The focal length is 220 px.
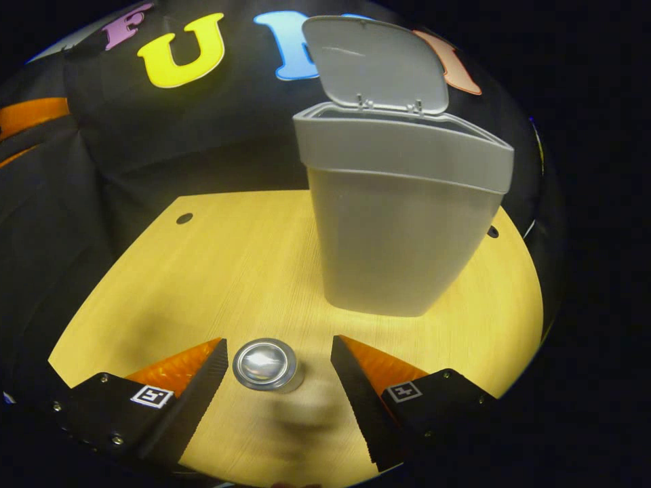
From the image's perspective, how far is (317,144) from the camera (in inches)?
5.10

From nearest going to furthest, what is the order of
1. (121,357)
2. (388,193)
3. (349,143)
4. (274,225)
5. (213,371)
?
(213,371)
(349,143)
(388,193)
(121,357)
(274,225)

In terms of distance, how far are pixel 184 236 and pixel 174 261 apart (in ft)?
0.291

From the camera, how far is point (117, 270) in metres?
0.321

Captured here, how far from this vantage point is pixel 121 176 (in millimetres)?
486

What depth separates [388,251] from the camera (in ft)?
0.642

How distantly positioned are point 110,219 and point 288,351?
3.159 feet

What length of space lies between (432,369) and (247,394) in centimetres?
25.0

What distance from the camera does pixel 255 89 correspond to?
1.184ft

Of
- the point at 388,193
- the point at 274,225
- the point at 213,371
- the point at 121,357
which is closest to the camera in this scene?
the point at 213,371

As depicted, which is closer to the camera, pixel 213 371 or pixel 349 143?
pixel 213 371

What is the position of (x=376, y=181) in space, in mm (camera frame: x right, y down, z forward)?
(36, -48, 142)

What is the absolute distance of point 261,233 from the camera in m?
0.422

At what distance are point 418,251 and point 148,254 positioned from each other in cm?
50.9

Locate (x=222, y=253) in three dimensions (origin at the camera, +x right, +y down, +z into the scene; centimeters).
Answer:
(-19.5, 1.9, 37.8)

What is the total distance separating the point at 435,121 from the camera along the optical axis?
216 mm

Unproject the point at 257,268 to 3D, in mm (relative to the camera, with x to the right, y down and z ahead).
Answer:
(-115, 48, 353)

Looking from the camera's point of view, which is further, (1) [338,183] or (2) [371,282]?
(2) [371,282]

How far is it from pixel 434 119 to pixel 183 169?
64.2 cm

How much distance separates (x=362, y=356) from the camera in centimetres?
11.1

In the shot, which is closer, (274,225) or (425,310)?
(425,310)

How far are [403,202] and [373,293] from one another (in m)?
0.145

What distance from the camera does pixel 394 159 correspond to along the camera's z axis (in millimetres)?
125
